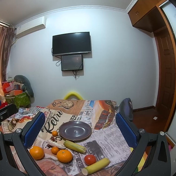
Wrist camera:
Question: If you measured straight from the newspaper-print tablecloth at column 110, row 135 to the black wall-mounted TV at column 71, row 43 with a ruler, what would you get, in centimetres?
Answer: 150.3 centimetres or so.

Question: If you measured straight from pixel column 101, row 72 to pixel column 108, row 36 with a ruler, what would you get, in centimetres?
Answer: 76.7 centimetres or so.

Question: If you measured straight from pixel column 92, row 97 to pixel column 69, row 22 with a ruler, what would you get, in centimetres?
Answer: 166.2 centimetres or so.

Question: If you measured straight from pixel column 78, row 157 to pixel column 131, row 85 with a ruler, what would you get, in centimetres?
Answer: 170.2 centimetres or so.

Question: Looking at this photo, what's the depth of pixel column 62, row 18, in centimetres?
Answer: 129.9 centimetres from the camera.

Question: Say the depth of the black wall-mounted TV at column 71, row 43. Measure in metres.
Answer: 1.362 metres.

